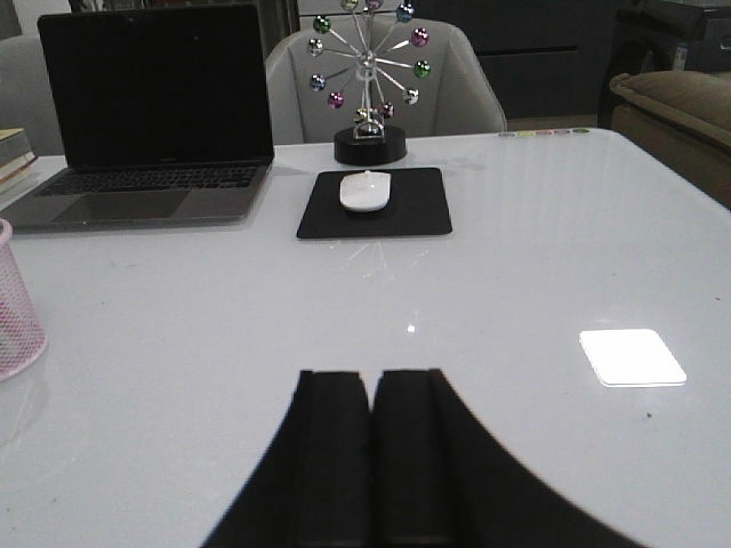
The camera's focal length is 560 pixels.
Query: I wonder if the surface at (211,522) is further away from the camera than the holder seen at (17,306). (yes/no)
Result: no
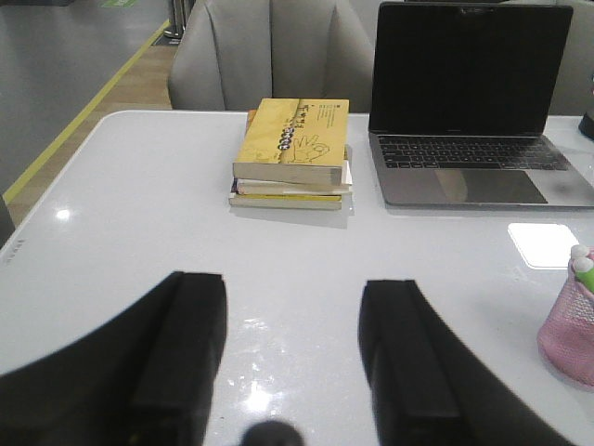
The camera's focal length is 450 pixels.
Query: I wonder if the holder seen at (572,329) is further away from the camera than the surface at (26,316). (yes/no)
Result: no
